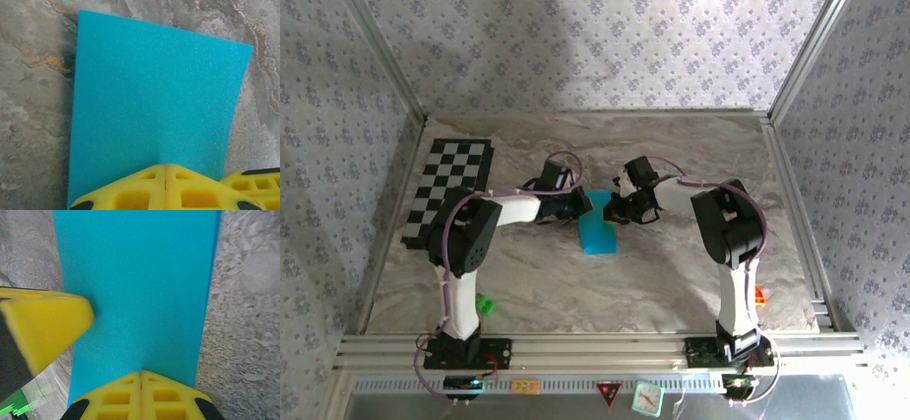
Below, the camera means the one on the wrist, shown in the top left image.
Between the spot at pixel [236, 145] and the tabletop near [17, 114], the greater distance from the camera belongs to the spot at pixel [236, 145].
Along the camera's viewing axis, the spot at pixel [170, 63] is 9.0 cm out.
Of the spot at pixel [132, 80] and the spot at pixel [236, 157], the lower depth value goes to the spot at pixel [132, 80].
The range from the camera to the spot at pixel [121, 85] is 7.9 cm.
The distance between the camera and the spot at pixel [154, 9] comes out to 8.3 cm.
The spot at pixel [257, 193] lies at roughly 11.6 cm from the camera.
The segment joining the tabletop near [17, 114] and the spot at pixel [170, 63] has a length of 5.5 cm.
